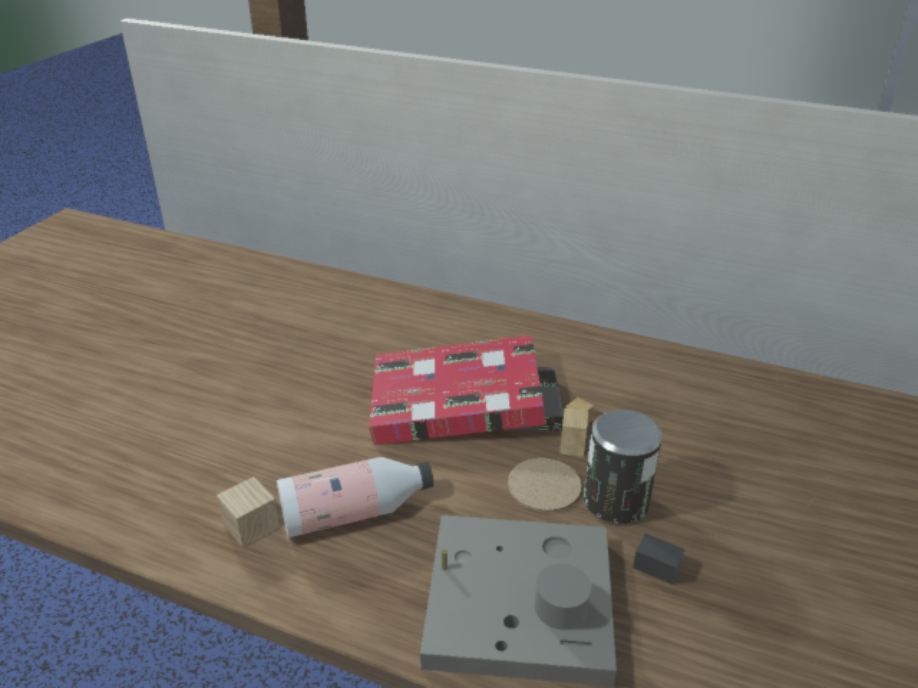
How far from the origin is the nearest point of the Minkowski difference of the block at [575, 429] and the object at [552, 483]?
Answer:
0.7 in.
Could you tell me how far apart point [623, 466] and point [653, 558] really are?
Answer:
3.8 in.
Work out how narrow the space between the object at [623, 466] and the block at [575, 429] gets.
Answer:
1.8 in.
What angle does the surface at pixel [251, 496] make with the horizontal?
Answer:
0 degrees.
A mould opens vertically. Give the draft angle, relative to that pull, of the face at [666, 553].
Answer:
89 degrees.
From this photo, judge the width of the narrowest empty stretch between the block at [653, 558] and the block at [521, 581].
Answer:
1.1 in.
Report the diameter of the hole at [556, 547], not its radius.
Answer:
1.2 in.
